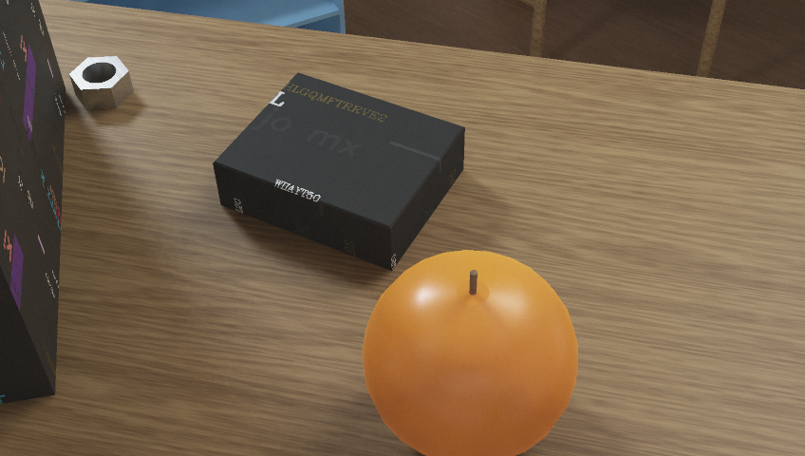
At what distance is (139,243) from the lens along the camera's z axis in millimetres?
483

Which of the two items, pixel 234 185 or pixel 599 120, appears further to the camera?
pixel 599 120

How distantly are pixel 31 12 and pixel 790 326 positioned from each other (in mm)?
359

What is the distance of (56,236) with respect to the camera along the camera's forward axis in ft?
1.561

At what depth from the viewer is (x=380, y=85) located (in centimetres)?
55.7

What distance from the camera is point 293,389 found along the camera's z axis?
427 millimetres

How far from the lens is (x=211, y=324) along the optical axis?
0.450m

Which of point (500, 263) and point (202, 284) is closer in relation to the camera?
point (500, 263)

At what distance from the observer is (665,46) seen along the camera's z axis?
8.632ft

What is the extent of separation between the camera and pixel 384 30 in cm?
269.1

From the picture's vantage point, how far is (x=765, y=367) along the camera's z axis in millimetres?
431

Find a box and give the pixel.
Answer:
(342, 169)

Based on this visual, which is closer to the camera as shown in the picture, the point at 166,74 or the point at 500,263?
the point at 500,263

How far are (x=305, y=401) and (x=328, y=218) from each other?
0.083 metres

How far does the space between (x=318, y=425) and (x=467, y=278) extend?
3.58 inches

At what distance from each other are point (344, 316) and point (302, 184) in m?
0.060

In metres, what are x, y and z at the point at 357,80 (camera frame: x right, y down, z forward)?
(-0.023, -0.076, 0.560)

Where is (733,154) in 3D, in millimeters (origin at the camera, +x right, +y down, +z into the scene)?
(157, -35, 517)
